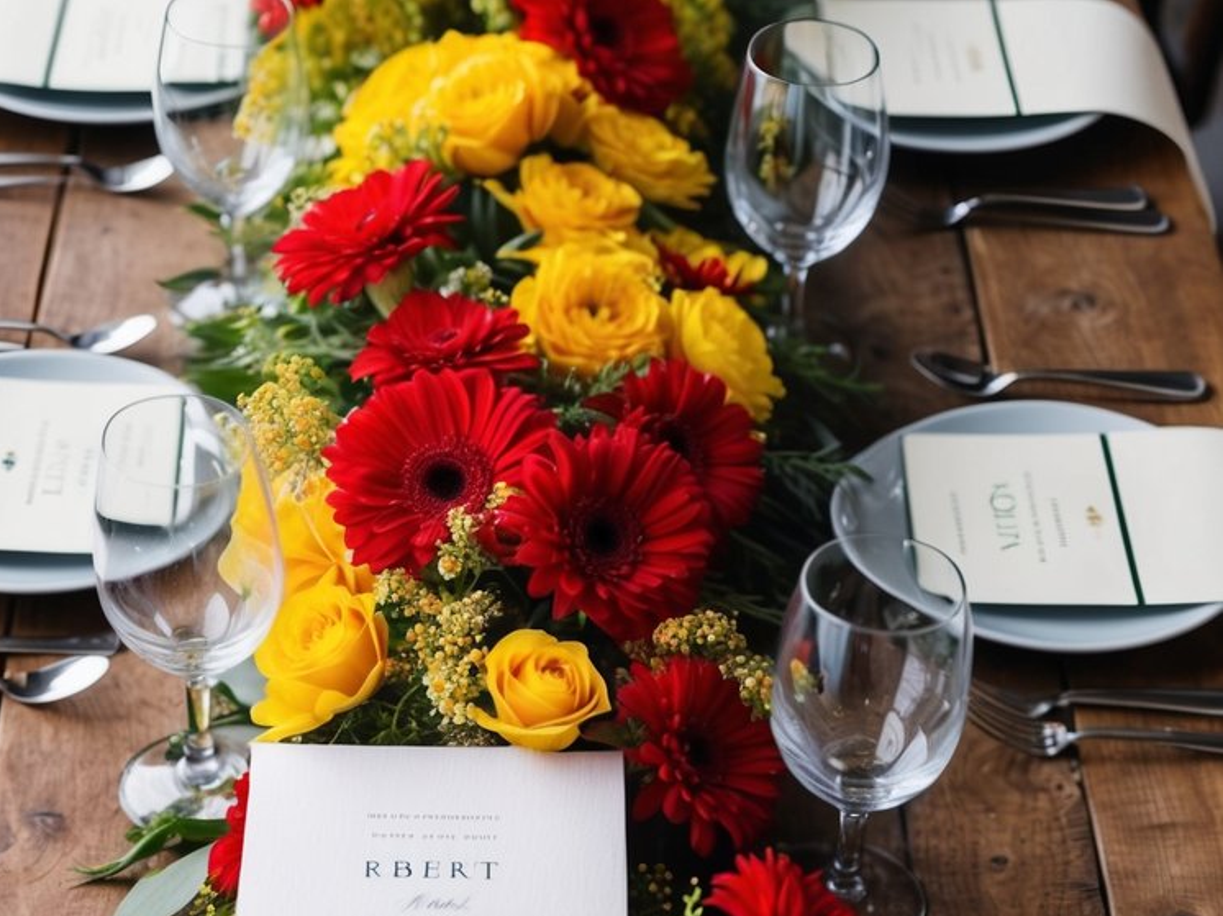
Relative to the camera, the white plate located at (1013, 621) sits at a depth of 1.51 metres.
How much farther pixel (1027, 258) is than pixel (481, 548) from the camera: 0.41 metres.
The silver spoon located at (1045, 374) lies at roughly 1.66 metres from the camera.
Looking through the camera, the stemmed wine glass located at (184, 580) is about 1.31 metres away.
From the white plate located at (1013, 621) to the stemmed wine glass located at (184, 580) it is 0.41 metres.
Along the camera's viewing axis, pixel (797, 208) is 1.58 metres out.
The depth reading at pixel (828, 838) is 1.41 metres.
